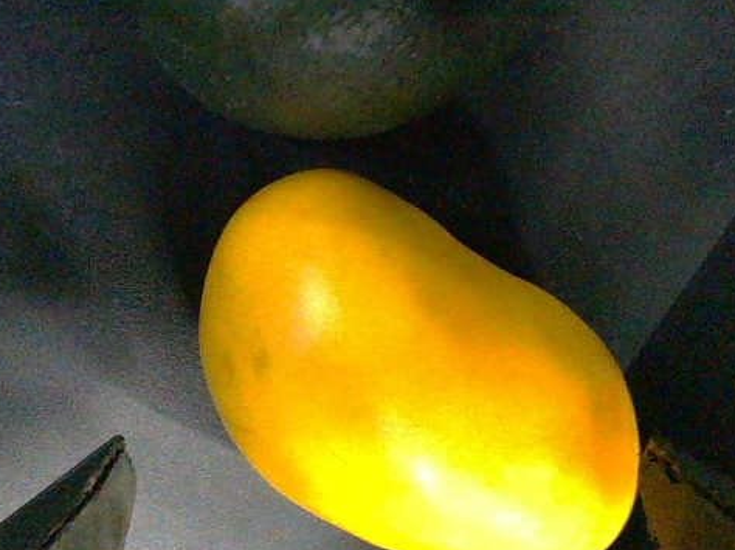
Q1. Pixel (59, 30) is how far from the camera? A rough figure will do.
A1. 4 inches

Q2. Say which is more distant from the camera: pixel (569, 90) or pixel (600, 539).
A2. pixel (569, 90)

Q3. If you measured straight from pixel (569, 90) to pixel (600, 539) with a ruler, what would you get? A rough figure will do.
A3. 5 inches

